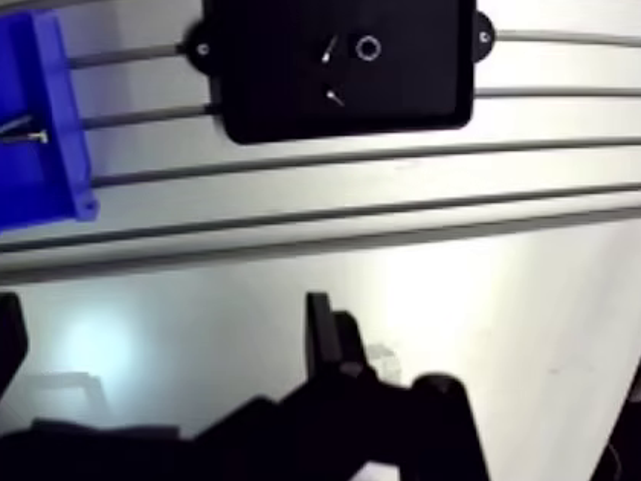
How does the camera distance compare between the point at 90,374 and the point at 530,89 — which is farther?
the point at 90,374

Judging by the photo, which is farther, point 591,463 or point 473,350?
point 591,463

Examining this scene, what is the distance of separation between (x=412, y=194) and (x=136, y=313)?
26.4 cm

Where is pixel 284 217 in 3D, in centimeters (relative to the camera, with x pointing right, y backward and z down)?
(-3.1, -49.8, -1.9)

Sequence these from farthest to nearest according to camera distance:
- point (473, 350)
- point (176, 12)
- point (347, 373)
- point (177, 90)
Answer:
point (473, 350)
point (177, 90)
point (176, 12)
point (347, 373)

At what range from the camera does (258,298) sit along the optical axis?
0.514 m

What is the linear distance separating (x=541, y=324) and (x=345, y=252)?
24.3cm

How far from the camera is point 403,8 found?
0.423m

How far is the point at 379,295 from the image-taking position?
53.6 centimetres

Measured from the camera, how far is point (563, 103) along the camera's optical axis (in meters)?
0.488

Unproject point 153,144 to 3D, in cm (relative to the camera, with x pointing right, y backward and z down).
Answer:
(-13.0, -44.2, -7.6)

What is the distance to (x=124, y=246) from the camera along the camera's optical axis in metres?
0.480

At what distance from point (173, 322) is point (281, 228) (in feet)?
0.427

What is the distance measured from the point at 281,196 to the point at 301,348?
15.4cm

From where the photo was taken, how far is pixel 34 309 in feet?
1.566

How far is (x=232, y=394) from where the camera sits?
561mm

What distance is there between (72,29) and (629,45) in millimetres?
488

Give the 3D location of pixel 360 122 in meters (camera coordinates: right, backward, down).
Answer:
(0.033, -0.459, -0.093)

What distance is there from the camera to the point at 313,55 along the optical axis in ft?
1.406

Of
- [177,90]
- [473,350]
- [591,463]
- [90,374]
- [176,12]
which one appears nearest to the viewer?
[176,12]

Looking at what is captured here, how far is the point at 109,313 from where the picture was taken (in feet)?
1.620

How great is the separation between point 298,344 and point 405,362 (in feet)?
0.375
